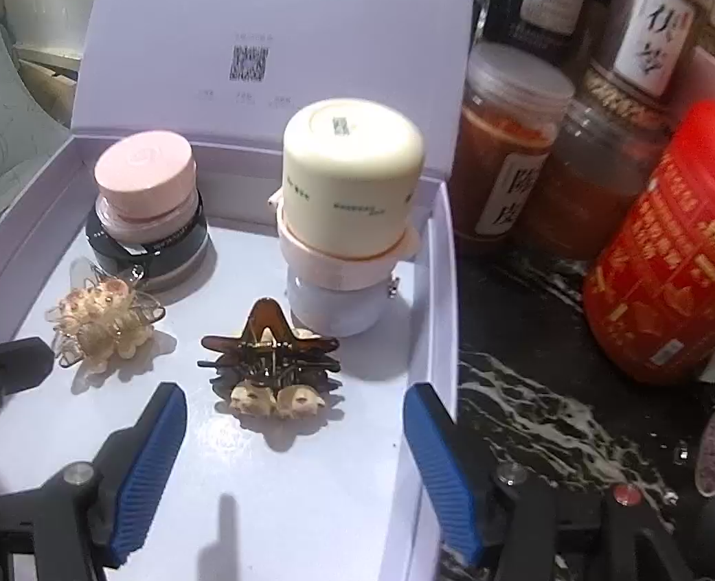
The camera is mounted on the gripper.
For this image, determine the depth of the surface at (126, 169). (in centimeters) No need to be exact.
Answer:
Roughly 17 centimeters from the viewpoint.
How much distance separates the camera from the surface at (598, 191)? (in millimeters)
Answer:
Roughly 212 millimeters from the viewpoint.
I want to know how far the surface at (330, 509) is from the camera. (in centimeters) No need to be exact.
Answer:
I'd say 16 centimeters.
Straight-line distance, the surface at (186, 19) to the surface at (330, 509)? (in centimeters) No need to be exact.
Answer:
Somewhere around 25 centimeters.
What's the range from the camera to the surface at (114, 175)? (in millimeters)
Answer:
The surface at (114, 175) sits about 168 millimeters away.
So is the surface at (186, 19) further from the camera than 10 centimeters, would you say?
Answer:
Yes.
